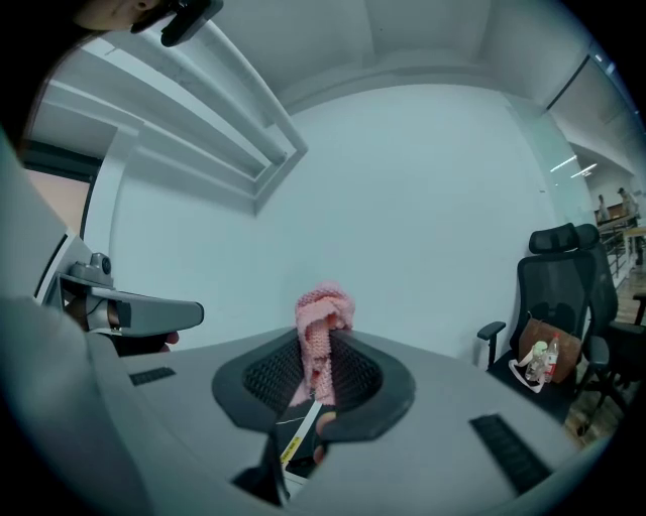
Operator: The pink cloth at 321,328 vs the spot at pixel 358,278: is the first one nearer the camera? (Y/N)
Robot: Y.
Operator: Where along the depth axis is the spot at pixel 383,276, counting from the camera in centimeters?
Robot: Its depth is about 85.8 cm.
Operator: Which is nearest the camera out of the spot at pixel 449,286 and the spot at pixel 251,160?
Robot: the spot at pixel 449,286
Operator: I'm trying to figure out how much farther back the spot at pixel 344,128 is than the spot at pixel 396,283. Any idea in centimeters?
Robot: Close to 13.5 cm.
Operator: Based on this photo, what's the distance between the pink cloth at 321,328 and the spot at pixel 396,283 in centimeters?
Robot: Somewhere around 86.6 cm.
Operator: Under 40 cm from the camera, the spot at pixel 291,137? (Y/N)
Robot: N.
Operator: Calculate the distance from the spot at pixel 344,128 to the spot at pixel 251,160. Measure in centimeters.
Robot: Roughly 78.8 cm in a straight line.
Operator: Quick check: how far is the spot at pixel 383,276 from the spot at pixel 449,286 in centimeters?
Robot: About 41.0 cm, straight-line.
